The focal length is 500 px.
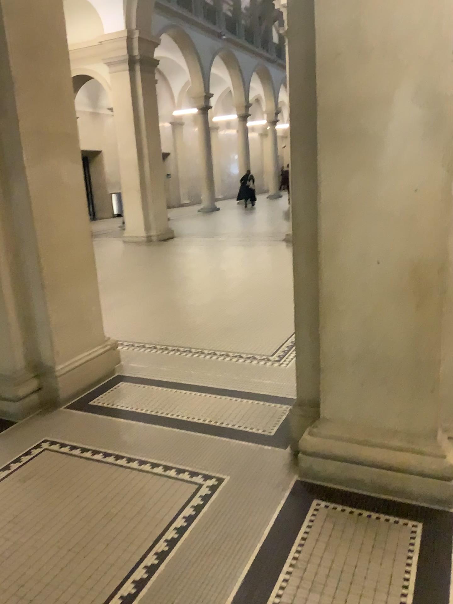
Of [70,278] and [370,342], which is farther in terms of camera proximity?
[70,278]

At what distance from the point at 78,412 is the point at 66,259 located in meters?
1.06

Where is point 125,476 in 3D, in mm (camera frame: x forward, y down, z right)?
(2627, 950, -526)

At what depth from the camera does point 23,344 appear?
136 inches

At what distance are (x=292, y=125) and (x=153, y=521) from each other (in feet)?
6.46

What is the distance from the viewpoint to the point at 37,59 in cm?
320

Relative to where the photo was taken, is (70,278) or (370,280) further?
(70,278)

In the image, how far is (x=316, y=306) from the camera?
8.12ft

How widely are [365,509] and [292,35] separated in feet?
7.30

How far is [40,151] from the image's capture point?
3.30 meters

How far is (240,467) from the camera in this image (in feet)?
8.75

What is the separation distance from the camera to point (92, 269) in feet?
12.6

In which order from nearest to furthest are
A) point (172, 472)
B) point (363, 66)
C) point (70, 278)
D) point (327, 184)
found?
point (363, 66) → point (327, 184) → point (172, 472) → point (70, 278)

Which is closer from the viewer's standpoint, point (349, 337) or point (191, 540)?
point (191, 540)

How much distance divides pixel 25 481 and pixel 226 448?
3.55ft

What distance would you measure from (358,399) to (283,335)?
2348 millimetres

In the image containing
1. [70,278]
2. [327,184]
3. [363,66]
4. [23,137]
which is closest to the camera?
[363,66]

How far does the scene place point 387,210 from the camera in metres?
2.13

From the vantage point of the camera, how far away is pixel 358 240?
2.22 meters

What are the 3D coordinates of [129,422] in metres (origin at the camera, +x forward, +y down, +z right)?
(3.23, 0.82, -0.62)

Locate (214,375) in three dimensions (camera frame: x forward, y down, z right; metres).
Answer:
(3.91, 0.62, -0.08)

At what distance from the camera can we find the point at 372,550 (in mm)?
2041

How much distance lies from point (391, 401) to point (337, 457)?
0.39 m
